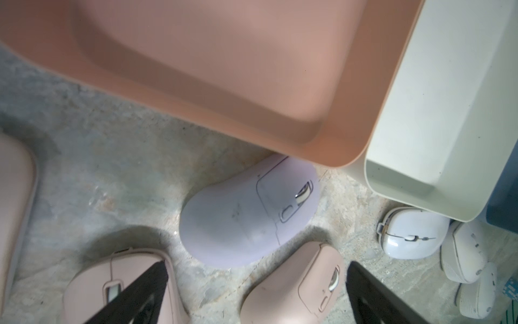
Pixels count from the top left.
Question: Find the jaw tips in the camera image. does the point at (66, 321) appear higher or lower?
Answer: The point at (66, 321) is lower in the camera image.

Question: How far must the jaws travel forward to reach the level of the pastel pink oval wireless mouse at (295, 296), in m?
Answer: Estimated 0.026 meters.

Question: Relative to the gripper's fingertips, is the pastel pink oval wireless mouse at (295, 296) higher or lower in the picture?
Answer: In the picture, the pastel pink oval wireless mouse at (295, 296) appears lower than the gripper's fingertips.

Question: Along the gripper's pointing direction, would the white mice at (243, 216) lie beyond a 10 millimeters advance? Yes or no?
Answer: yes

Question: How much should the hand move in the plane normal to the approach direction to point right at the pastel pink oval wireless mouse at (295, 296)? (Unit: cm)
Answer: Move 3.3 centimeters to the right and 7.1 centimeters down.

